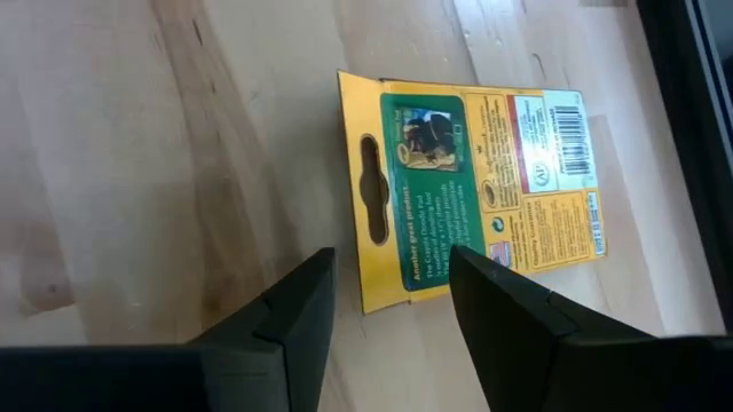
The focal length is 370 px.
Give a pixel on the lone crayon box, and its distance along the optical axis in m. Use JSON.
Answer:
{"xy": [472, 189], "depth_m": 0.126}

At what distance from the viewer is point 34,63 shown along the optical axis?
0.090m

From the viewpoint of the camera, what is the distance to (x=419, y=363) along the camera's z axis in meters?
0.123

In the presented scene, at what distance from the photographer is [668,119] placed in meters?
0.204

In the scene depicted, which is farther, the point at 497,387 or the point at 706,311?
the point at 706,311

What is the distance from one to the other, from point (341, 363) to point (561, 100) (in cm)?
13.2

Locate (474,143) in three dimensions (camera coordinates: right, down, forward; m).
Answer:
(0.039, -0.021, 0.129)

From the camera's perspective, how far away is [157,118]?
0.099 m

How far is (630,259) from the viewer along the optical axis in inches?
6.91

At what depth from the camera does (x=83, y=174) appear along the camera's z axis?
91 millimetres

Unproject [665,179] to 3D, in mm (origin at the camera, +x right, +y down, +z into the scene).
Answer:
(161, -13, 196)

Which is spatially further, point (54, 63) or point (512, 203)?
point (512, 203)

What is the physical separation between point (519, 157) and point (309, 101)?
7.8 cm

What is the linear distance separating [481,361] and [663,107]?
20.2cm

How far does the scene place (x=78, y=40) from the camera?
0.094 m

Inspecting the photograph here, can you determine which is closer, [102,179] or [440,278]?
[102,179]

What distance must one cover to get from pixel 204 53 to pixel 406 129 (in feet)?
0.208

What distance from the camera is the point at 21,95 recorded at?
8.8 cm
